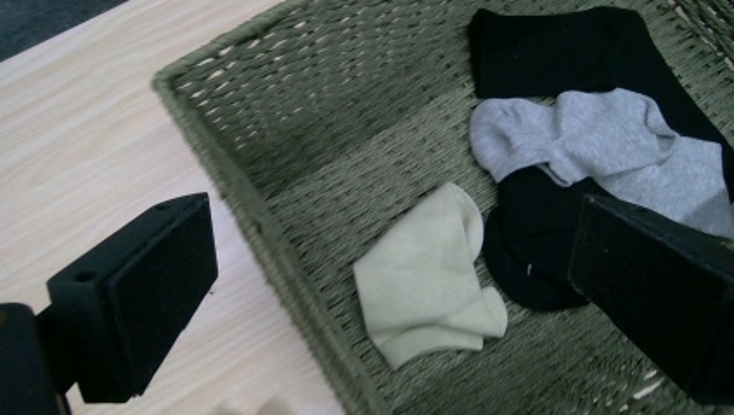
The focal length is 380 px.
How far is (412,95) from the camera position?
0.976 feet

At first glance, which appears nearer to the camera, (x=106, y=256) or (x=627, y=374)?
(x=106, y=256)

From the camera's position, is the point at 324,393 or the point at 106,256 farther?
the point at 324,393

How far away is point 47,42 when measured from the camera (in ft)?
1.03

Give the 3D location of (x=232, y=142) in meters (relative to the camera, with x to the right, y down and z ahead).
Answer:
(-0.090, -0.044, 0.250)

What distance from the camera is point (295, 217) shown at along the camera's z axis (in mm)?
275

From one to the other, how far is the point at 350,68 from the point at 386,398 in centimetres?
22.6

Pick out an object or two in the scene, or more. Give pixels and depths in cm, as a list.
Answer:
- black socks (554, 52): 29.9 cm
- basket (260, 104): 23.5 cm
- cream sock (428, 277): 24.9 cm
- grey sock (598, 144): 26.2 cm

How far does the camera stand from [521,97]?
0.29 meters

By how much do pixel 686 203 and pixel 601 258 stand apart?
9.37 inches

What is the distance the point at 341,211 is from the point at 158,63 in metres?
0.20

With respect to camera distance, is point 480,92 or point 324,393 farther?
point 480,92

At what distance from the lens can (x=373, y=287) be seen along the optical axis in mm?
246

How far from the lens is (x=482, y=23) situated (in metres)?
0.30

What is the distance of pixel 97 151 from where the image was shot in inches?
11.51

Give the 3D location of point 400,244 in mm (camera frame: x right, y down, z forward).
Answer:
(23, 25, 255)

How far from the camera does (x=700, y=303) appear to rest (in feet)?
0.20

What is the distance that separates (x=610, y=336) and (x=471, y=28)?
0.25m
